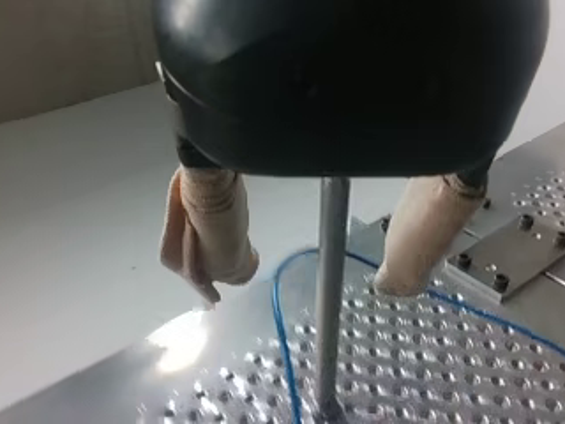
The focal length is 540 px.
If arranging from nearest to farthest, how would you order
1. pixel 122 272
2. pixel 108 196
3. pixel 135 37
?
1. pixel 122 272
2. pixel 108 196
3. pixel 135 37

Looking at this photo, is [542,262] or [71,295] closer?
[542,262]

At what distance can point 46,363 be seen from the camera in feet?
4.063

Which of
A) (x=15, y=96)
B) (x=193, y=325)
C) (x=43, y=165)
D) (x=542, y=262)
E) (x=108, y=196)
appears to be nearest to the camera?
(x=193, y=325)

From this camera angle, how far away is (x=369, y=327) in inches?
13.69

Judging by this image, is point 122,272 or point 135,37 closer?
point 122,272

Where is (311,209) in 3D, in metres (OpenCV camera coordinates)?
(0.094, -0.008, 1.726)

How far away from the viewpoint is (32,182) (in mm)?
1915

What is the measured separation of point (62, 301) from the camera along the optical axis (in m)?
1.408

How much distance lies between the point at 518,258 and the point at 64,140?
209.9cm

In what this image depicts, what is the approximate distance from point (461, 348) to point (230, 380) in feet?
0.473

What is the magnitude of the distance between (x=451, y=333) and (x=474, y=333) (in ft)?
0.048

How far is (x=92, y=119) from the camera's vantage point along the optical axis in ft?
7.721

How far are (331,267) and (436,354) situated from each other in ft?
0.443

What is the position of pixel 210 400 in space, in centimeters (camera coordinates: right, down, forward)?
(-4.1, 10.7, 30.4)

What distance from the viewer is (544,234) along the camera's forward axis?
0.422 metres

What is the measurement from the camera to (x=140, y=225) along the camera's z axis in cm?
169.1

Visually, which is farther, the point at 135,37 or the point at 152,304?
the point at 135,37

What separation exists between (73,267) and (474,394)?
1408 millimetres

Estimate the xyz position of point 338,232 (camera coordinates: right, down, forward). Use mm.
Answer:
(23, 9, 224)

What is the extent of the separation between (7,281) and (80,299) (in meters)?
0.235

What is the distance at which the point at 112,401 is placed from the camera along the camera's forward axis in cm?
30.5

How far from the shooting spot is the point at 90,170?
1.981 meters
